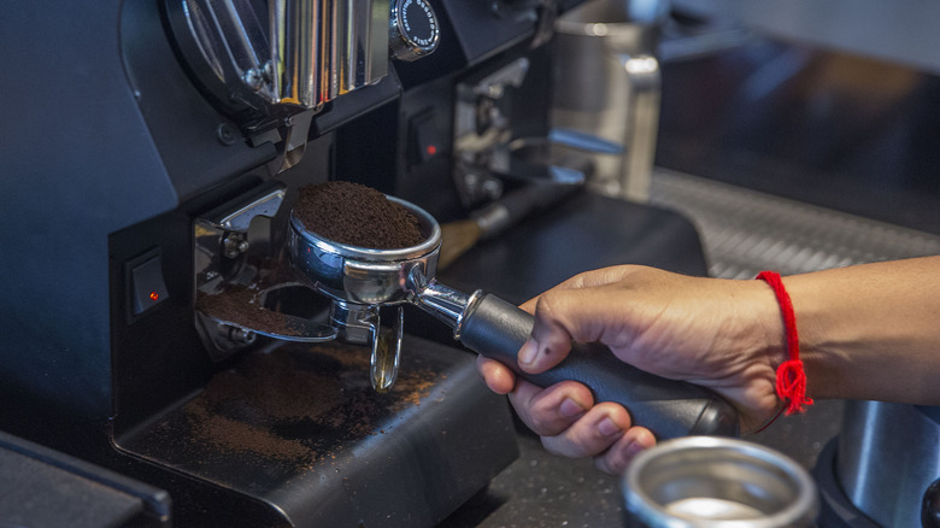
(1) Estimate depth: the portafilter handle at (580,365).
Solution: 65.6 cm
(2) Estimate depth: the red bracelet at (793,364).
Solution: 67.8 cm
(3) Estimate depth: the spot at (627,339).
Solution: 65.1 cm
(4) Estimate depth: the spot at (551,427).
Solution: 67.9 cm
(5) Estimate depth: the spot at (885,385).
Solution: 70.9 cm
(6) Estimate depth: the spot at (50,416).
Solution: 67.2 cm
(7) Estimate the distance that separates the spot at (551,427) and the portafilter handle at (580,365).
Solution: 3.8 cm
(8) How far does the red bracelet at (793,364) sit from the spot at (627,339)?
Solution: 8.0 cm
